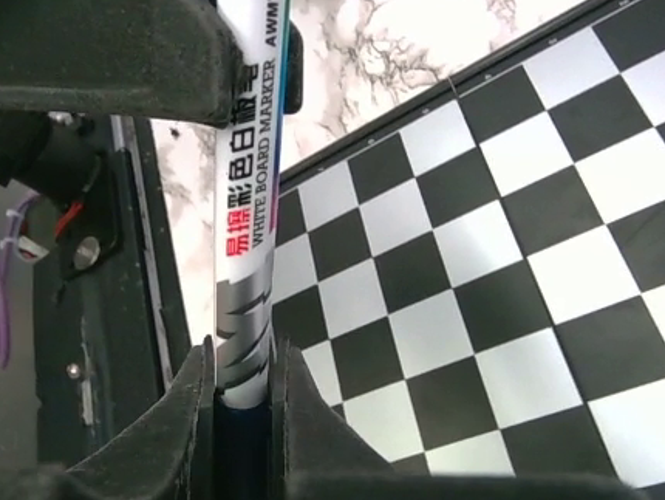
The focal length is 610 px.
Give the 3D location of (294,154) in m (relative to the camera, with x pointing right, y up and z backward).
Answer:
(-0.027, 0.066, -0.425)

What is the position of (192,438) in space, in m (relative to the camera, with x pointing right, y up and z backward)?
(-0.021, -0.028, -0.087)

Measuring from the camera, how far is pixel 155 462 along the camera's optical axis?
0.077 metres

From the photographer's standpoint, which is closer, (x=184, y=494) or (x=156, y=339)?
(x=184, y=494)

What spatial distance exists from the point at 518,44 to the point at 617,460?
217mm

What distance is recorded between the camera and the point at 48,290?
0.511 meters

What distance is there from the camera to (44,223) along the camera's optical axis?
1.825ft

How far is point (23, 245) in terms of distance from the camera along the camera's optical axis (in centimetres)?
55.8

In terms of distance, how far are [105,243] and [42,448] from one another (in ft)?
0.549

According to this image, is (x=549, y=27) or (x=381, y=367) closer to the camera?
(x=381, y=367)

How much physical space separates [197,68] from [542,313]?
229mm

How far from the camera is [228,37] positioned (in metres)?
0.085

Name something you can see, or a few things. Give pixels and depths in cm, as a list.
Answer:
- chessboard [520, 262]: 29.2 cm
- marker [249, 215]: 9.7 cm

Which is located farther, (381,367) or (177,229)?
(177,229)

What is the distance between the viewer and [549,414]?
25.9cm

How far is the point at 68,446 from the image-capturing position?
424 millimetres

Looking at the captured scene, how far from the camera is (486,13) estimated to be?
0.390 meters

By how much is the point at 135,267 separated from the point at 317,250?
0.183 metres
